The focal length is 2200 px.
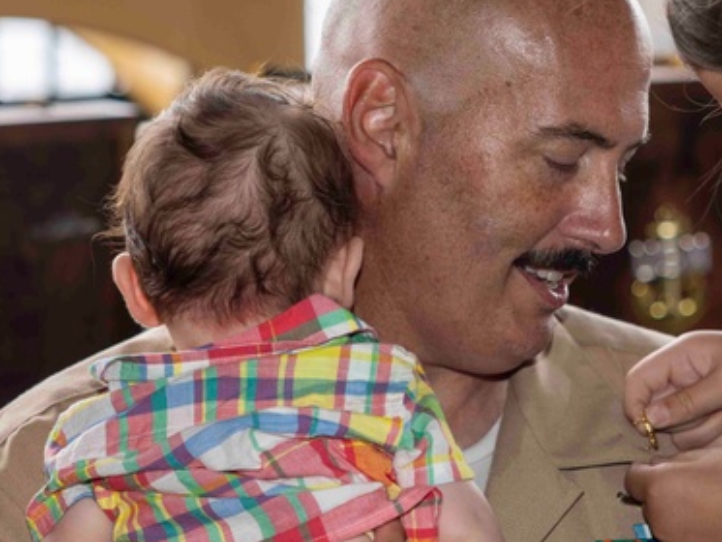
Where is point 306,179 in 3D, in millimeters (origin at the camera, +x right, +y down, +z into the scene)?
(-44, -76, 1843)

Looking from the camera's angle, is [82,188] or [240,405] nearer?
[240,405]

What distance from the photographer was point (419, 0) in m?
2.16

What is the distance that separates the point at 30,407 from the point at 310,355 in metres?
0.42

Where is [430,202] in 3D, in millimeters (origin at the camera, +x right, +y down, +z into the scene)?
(69, -68, 2178)

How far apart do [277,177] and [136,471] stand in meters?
0.27

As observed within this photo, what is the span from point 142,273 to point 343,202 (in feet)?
0.58

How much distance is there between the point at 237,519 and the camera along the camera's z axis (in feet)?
5.99

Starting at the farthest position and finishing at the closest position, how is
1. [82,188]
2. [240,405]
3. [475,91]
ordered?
[82,188], [475,91], [240,405]

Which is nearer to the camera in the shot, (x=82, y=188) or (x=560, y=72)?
(x=560, y=72)

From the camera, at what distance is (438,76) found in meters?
2.14

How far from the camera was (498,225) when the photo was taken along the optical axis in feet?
7.10

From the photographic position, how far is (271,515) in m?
1.83

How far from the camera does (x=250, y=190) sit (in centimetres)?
183

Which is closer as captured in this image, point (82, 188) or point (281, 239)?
point (281, 239)

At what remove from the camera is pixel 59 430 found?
1900 millimetres

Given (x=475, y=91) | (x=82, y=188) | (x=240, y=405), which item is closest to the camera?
(x=240, y=405)

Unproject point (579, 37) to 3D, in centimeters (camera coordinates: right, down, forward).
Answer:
(21, -23, 212)

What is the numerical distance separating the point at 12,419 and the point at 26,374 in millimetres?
1765

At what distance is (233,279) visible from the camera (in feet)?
6.02

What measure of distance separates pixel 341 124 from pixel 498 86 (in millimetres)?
169

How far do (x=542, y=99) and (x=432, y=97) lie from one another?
0.11 m

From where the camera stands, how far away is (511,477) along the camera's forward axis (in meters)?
2.21
